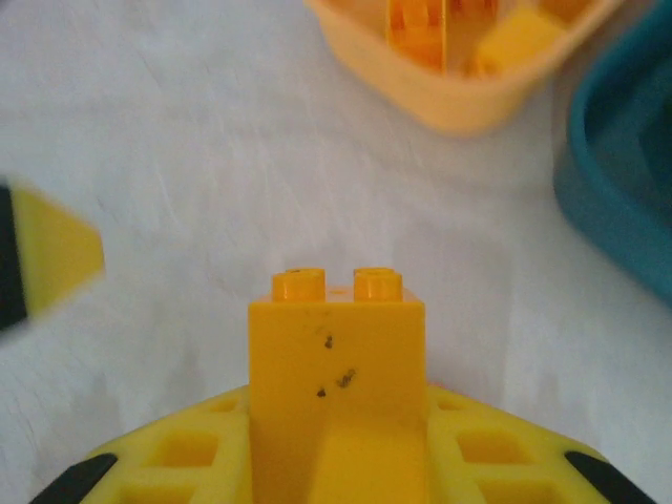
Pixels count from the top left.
The point at (26,144) closer than 22 cm to the lens?
no
Can you tell how far the yellow lego at (336,378) is from the camera in cm? No need to be exact.
7
From where the camera sits, does the point at (419,254) lie nearer than the point at (504,460)?
no
nearer the camera? the point at (571,146) or the point at (549,333)
point at (571,146)
Guess how far the point at (542,144) is from the lens. Use cm. No need to be exact.
24
Looking at this photo, what's the depth of the point at (423,228) in cm? No need to be exact.
24
Estimate the real-world distance between the point at (419,254) and the yellow lego at (336,378). Use cm. No need to be exact.
17
Give the 3D distance separating the point at (504,460) and the point at (549,333). Use cm. No need to be exact.
17
